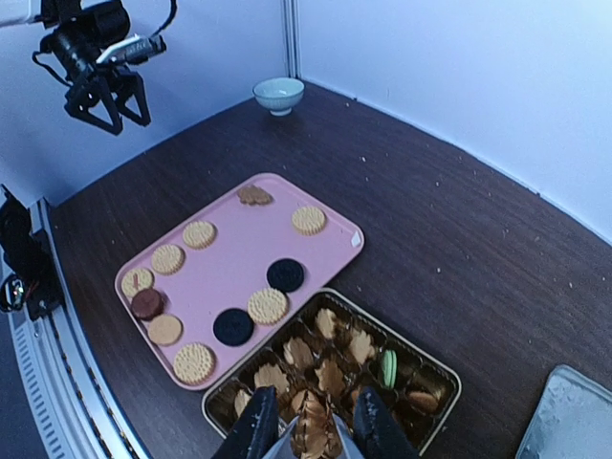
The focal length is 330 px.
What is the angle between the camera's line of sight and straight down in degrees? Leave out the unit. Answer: 41
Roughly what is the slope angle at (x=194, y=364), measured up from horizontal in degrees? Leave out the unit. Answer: 2
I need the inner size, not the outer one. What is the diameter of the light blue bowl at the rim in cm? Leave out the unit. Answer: 9.8
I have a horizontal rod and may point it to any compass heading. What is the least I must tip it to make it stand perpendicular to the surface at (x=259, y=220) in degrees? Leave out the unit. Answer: 90
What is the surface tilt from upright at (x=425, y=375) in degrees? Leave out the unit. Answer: 66
